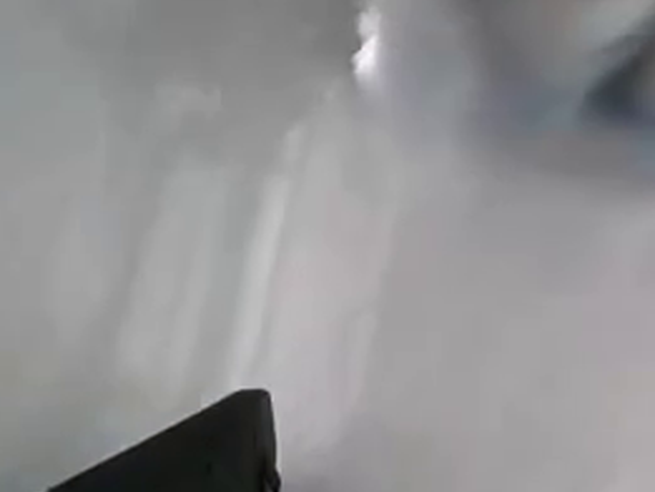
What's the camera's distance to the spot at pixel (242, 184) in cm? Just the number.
40
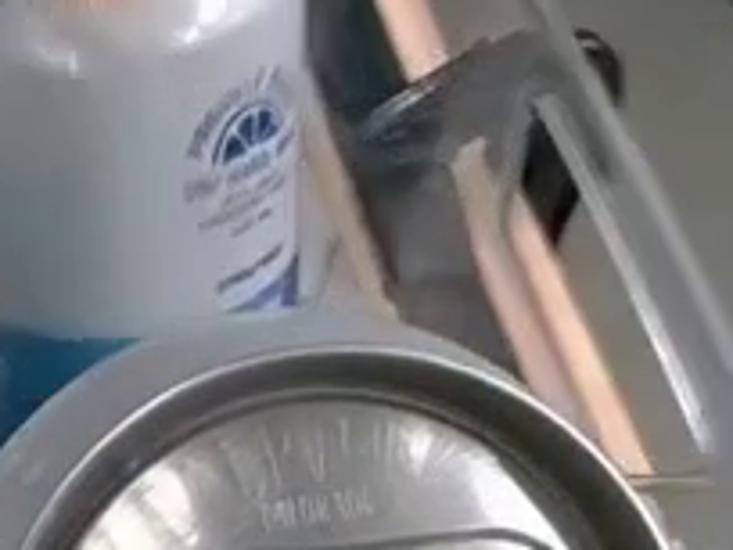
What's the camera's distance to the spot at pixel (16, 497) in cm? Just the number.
8
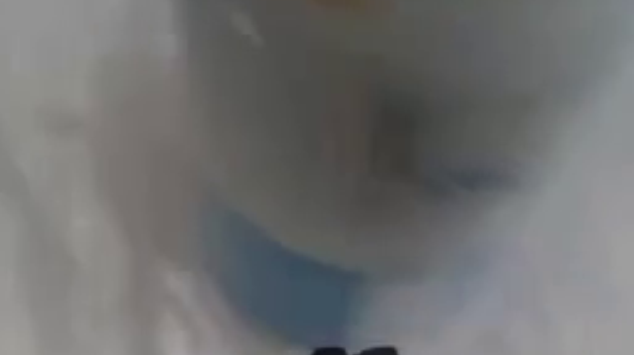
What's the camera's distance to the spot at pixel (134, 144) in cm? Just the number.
20
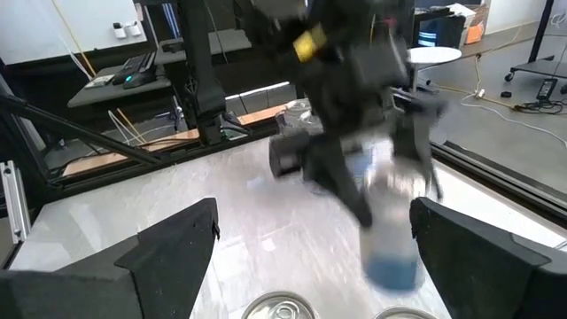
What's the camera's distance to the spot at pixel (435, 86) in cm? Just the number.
322
